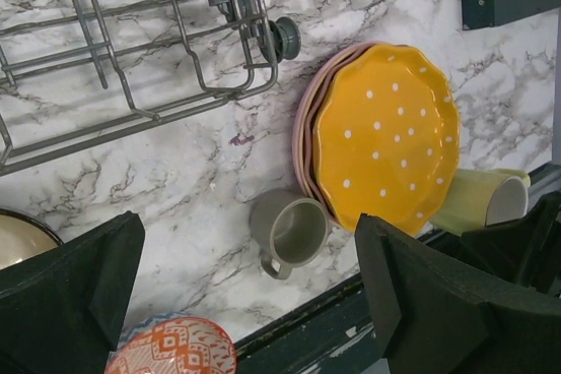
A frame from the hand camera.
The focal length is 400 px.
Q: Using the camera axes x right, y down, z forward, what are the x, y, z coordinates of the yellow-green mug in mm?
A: (231, 27, 421)
